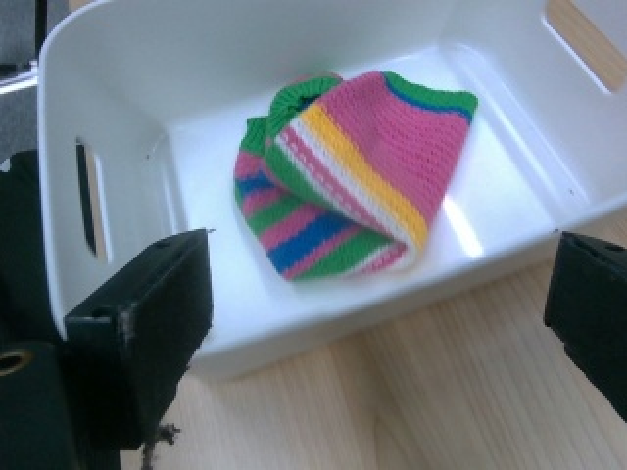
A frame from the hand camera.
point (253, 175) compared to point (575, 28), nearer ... Point (253, 175).
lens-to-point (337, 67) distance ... 30.6 centimeters.
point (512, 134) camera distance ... 27.3 centimeters.
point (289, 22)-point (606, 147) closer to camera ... Point (606, 147).
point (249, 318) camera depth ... 24.1 centimeters.
